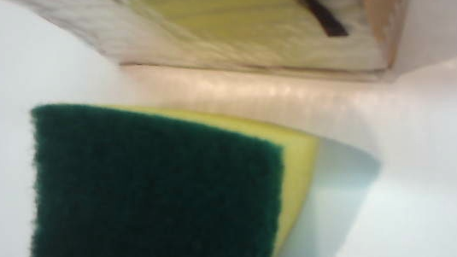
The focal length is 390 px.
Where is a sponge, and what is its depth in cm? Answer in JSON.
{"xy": [167, 208], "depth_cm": 8.6}
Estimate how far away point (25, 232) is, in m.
0.150
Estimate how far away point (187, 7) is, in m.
0.084
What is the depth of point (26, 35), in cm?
17.9
